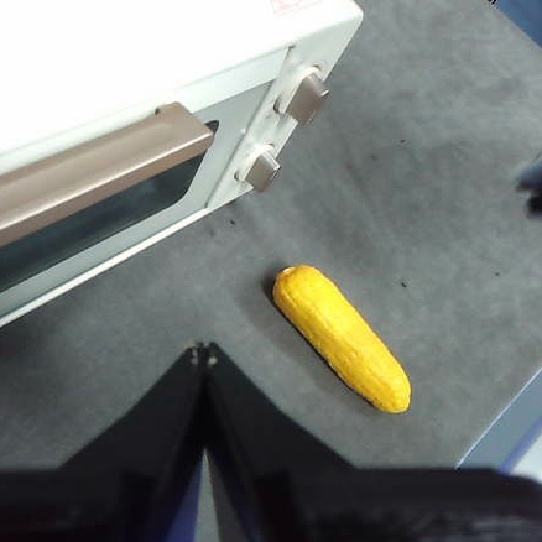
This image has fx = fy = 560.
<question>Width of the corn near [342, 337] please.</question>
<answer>That'd be about 4.5 cm.</answer>
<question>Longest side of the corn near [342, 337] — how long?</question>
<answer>Roughly 14.1 cm at its longest.</answer>
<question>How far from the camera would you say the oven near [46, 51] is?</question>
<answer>I'd say 24.8 cm.</answer>
